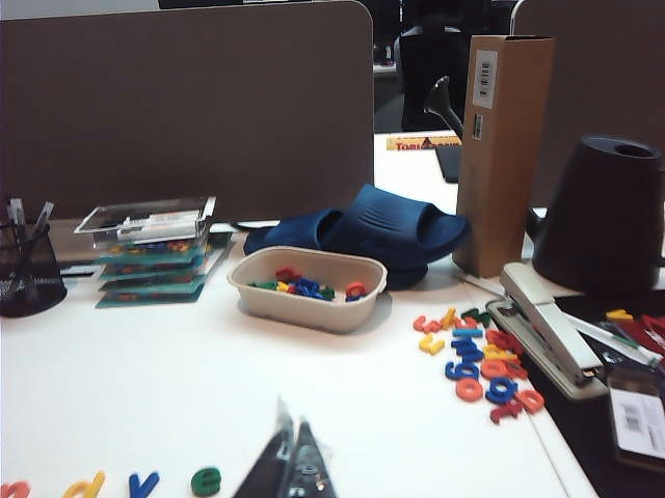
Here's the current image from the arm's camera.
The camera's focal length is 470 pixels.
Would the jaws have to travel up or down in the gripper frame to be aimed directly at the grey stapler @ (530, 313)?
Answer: Shift down.
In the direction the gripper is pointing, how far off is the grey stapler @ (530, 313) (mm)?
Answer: 316 millimeters forward.
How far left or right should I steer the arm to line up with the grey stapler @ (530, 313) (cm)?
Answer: It's 19.6 centimeters right.
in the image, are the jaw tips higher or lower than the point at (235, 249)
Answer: The jaw tips are lower in the image.
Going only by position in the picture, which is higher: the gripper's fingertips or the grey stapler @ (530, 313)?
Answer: In the picture, the grey stapler @ (530, 313) appears higher than the gripper's fingertips.
